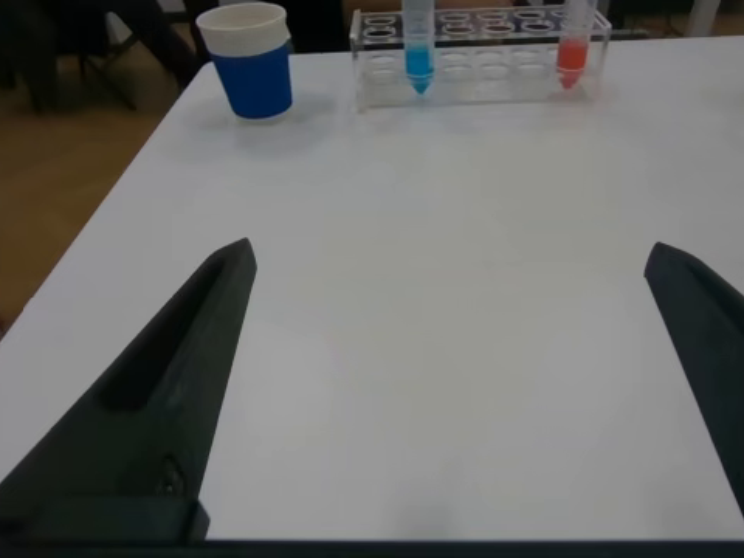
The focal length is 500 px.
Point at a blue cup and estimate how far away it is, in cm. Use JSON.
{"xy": [242, 64], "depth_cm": 43.0}
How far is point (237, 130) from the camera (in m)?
0.47
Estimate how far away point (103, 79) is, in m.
2.07
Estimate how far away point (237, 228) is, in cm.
35.9
